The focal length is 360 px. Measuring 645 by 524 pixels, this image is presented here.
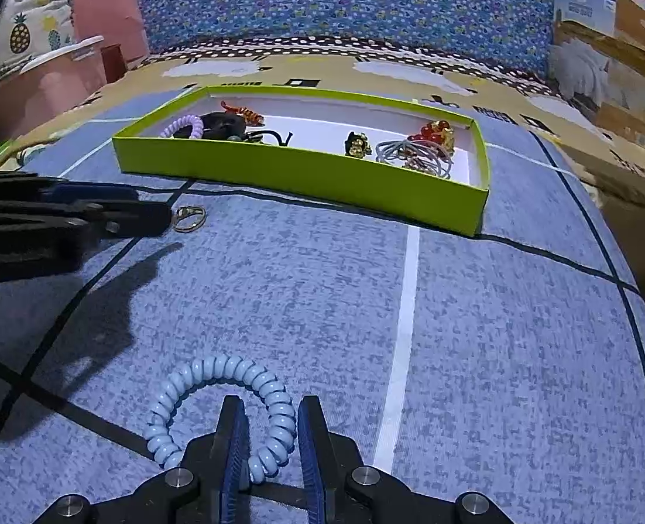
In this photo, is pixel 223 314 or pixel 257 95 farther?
pixel 257 95

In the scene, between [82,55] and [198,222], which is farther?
[82,55]

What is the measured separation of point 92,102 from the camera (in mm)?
727

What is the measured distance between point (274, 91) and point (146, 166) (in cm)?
15.9

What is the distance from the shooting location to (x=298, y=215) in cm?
21.2

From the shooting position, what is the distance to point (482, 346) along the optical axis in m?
0.148

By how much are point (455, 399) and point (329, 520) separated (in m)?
0.084

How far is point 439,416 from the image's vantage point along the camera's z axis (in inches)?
4.81

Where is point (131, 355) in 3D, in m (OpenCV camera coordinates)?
(-0.080, 0.038, 0.134)

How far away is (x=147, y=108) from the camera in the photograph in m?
0.415

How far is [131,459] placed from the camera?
10.0 cm

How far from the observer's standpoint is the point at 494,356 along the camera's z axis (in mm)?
144

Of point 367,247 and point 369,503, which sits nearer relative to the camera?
point 369,503

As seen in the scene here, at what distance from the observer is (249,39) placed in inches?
49.21

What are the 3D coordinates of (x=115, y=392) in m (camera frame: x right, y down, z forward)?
(-0.082, 0.050, 0.119)

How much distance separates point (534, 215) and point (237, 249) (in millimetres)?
212

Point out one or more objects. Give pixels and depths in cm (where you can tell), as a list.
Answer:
- tray [300,182]: 22.4 cm
- light blue coil hair tie [212,376]
- ring [190,219]

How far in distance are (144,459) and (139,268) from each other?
0.106m
